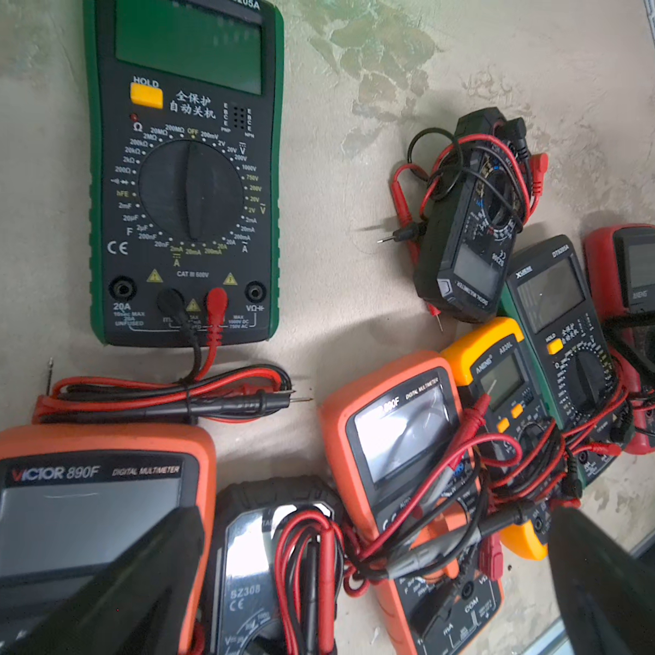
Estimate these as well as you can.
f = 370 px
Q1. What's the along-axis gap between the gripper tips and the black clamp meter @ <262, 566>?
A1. Around 1.6 inches to go.

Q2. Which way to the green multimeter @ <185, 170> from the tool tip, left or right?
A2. Left, as far as I can tell.

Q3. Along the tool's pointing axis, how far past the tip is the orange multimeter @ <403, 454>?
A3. 3.1 inches or so.

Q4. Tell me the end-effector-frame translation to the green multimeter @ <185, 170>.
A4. In the end effector's own frame, reaching the green multimeter @ <185, 170> takes a move of 3.5 inches to the left, 2.7 inches up and 4.6 inches forward.

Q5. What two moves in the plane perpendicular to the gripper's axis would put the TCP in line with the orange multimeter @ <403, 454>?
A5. Shift 0.5 inches to the right and 2.2 inches down.

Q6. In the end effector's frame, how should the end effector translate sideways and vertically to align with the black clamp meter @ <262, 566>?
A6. The alignment correction needed for the black clamp meter @ <262, 566> in the tool frame is 2.2 inches to the left and 3.4 inches down.

